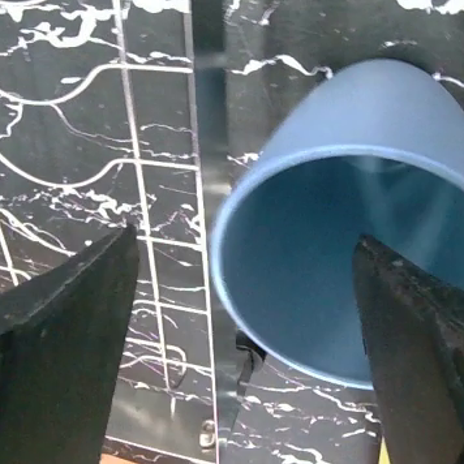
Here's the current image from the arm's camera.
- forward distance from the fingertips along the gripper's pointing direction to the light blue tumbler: 0.8 cm
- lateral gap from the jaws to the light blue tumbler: right by 3.9 cm
